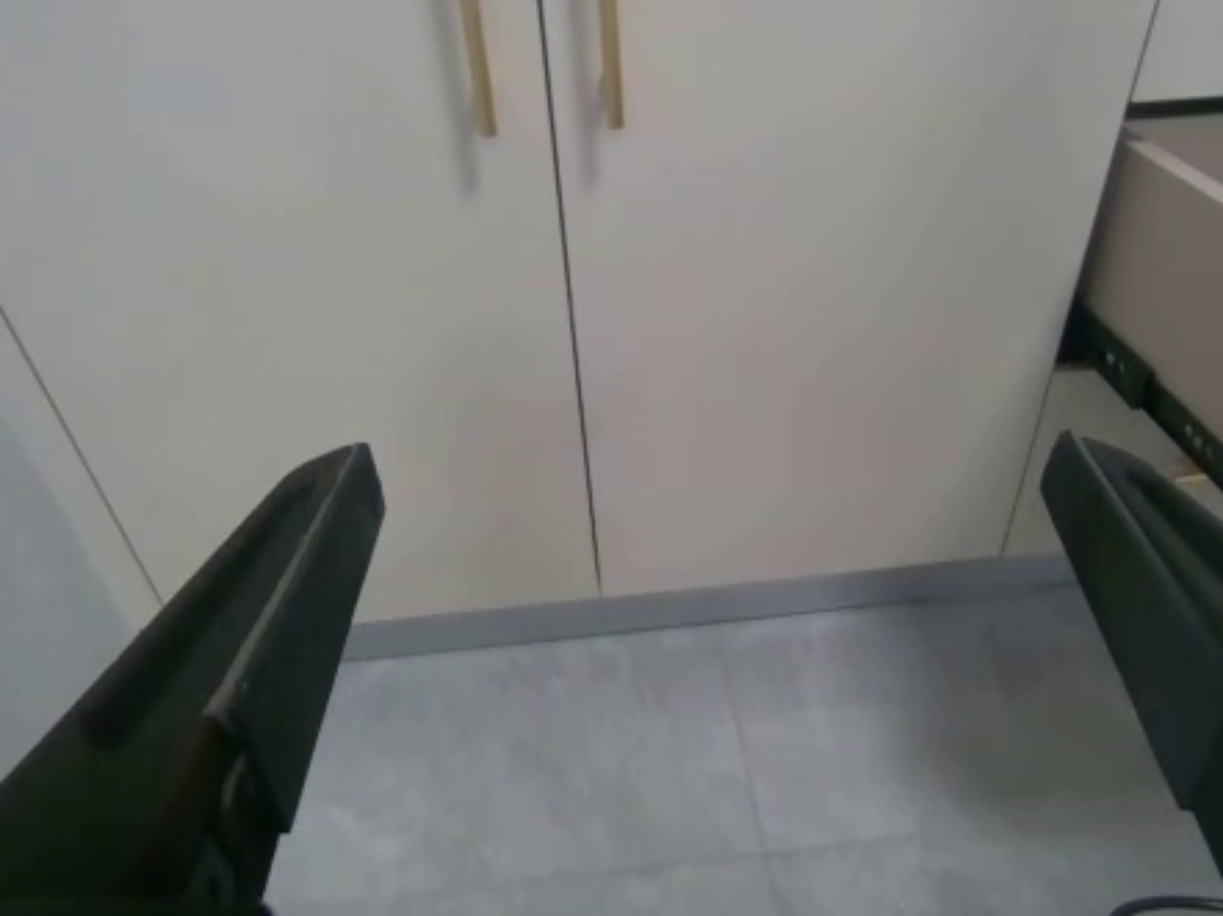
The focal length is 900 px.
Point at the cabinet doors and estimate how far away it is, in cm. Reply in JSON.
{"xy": [546, 275], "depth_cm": 63.4}
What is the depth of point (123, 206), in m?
0.566
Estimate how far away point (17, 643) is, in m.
0.666
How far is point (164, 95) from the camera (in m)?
0.525
